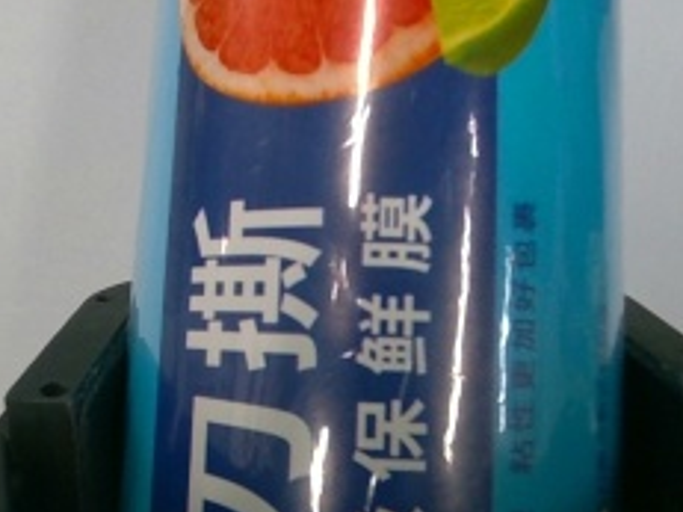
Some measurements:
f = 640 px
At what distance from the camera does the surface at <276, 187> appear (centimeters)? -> approx. 6.5 cm
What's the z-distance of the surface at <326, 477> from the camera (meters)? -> approx. 0.061 m
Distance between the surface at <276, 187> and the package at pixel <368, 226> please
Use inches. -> approx. 0.4 in
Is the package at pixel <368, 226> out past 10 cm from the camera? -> no
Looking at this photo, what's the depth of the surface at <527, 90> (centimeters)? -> approx. 6.5 cm
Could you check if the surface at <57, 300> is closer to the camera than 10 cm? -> no
